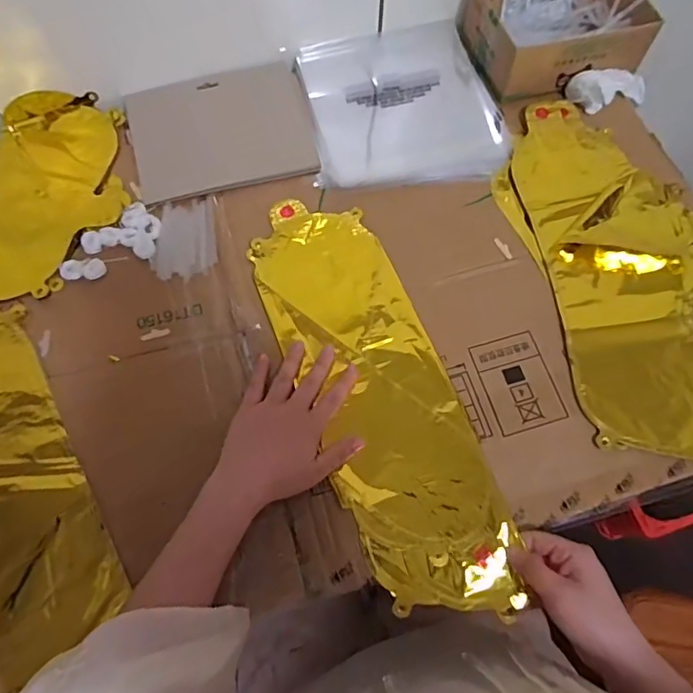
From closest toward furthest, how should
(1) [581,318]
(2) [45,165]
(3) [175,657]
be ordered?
1. (3) [175,657]
2. (1) [581,318]
3. (2) [45,165]

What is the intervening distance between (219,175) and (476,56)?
0.354 m

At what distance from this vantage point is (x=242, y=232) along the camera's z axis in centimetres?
55.6

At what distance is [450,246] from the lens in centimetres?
55.5

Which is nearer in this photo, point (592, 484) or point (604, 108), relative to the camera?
point (592, 484)

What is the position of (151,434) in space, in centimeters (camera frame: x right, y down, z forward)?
(-17.7, 8.0, 47.7)

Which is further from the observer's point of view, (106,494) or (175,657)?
(106,494)

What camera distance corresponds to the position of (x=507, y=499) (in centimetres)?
45.8

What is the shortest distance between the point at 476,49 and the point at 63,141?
0.505 meters

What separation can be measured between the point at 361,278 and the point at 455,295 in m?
0.097

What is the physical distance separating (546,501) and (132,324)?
1.384 feet

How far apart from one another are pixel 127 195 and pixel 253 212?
0.463ft

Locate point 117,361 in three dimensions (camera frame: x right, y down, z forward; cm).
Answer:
(-21.9, 1.5, 50.5)

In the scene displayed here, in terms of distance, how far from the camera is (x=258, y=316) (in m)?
0.526

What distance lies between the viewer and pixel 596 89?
0.608 meters

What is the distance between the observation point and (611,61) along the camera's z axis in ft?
2.052

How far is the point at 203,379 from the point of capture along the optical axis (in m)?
0.495

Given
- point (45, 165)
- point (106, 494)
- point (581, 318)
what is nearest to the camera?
point (106, 494)

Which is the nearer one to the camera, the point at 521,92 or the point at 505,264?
the point at 505,264

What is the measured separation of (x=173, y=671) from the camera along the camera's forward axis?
35.6 centimetres

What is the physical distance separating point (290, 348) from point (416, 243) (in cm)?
17.4

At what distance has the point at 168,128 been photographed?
63.9 cm

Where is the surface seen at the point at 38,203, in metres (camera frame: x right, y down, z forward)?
(-0.342, -0.159, 0.584)
